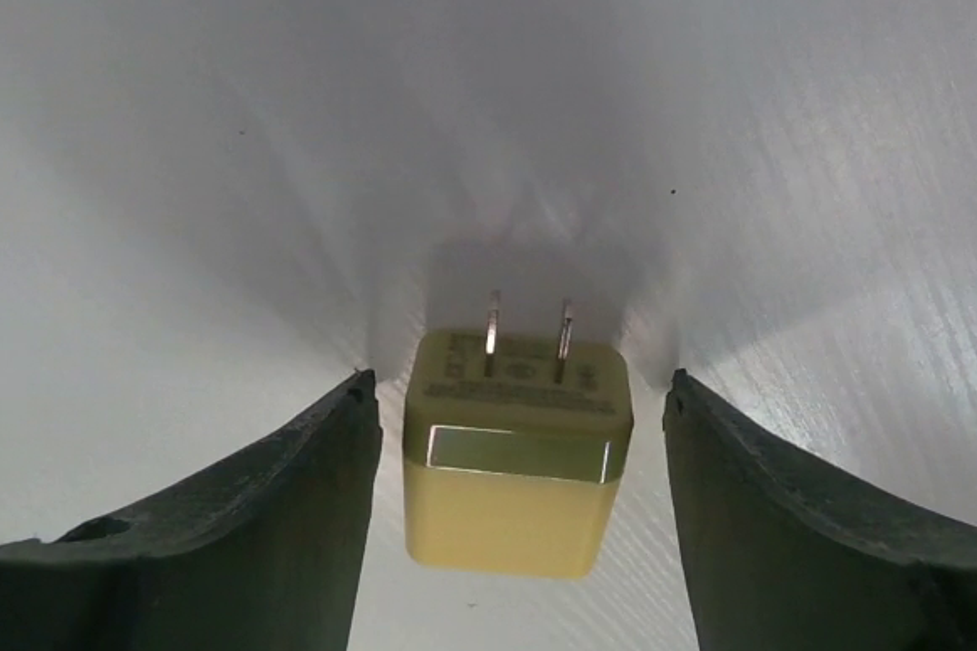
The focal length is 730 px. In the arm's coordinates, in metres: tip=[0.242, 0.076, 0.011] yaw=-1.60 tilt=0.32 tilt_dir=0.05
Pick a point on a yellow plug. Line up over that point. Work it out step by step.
Yellow plug: pixel (515, 471)
Going straight down, the gripper lands at: (523, 385)
Error right in the picture ~ -0.001 m
Error up in the picture ~ -0.003 m
Picture right, in the arm's axes = (cos(yaw), sin(yaw)) = (cos(-1.60), sin(-1.60)) = (-0.029, -1.000)
Picture up, in the arm's axes = (-sin(yaw), cos(yaw)) = (1.000, -0.029)
Move = error right * picture right + error up * picture up = -0.001 * (-0.029, -1.000) + (-0.003) * (1.000, -0.029) = (-0.003, 0.001) m
Target = tip + move = (0.242, 0.076) + (-0.003, 0.001) = (0.239, 0.077) m
Distance to move = sqrt((-0.003)**2 + 0.001**2) = 0.003 m
Already lined up (within 0.02 m)? 0.003 < 0.02, so yes
